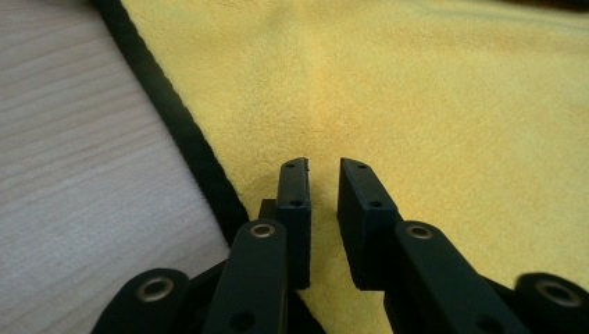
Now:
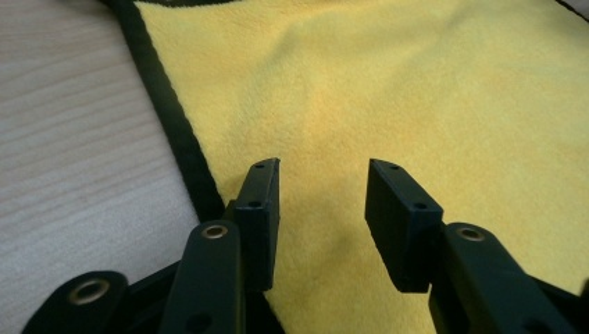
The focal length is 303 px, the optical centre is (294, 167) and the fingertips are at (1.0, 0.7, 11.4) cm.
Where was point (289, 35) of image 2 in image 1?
[279, 10]
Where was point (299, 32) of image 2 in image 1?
[288, 3]
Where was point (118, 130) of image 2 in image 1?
[104, 100]
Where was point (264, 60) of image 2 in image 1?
[256, 39]
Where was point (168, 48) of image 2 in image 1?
[155, 35]
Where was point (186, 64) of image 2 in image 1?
[176, 51]
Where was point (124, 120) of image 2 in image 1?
[110, 91]
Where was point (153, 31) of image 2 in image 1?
[137, 19]
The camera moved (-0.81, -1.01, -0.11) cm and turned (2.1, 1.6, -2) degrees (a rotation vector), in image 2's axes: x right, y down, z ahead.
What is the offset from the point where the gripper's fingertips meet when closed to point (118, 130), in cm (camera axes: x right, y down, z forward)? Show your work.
Same point in image 1: (104, 100)
Lens distortion: small
Without the rotation = (104, 100) rotated by (-2.1, -1.6, 2) degrees = (96, 104)
Parallax in y = 104 − 130 = -26 px
Pixels from centre = 104 − 167 = -63 px
Depth = (focal length × move down − pixels from centre × move ahead) ÷ parallax = (303 × (-1.01) − (-63) × (-0.11)) ÷ (-26) = (-306.03 − 6.93) ÷ (-26) = -312.96 ÷ (-26) = 12.0 cm
Right of the camera = (x − centre x) × depth ÷ focal length = (118 − 294) × 12.0 ÷ 303 = -7.0 cm
Down from the camera = (y − centre y) × depth ÷ focal length = (130 − 167) × 12.0 ÷ 303 = -1.5 cm
From the fingertips = (right, down, depth) − fingertips = (-7.0, -1.5, 12.0) − (1.0, 0.7, 11.4) = (-8.0, -2.2, 0.6) cm
Would the fingertips close on that exact spot? no
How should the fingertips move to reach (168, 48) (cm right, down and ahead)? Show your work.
Same point in image 1: (155, 35)
Lens distortion: small
Without the rotation = (155, 35) rotated by (-2.1, -1.6, 2) degrees = (151, 42)
Parallax in x = 151 − 168 = -17 px
Pixels from centre = 151 − 294 = -143 px
Depth = (focal length × move right − pixels from centre × move ahead) ÷ parallax = (303 × (-0.81) − (-143) × (-0.11)) ÷ (-17) = (-245.43 − 15.73) ÷ (-17) = -261.16 ÷ (-17) = 15.4 cm
Right of the camera = (x − centre x) × depth ÷ focal length = (168 − 294) × 15.4 ÷ 303 = -6.4 cm
Down from the camera = (y − centre y) × depth ÷ focal length = (48 − 167) × 15.4 ÷ 303 = -6.0 cm
From the fingertips = (right, down, depth) − fingertips = (-6.4, -6.0, 15.4) − (1.0, 0.7, 11.4) = (-7.4, -6.7, 4.0) cm
Would the fingertips close on that exact spot? no
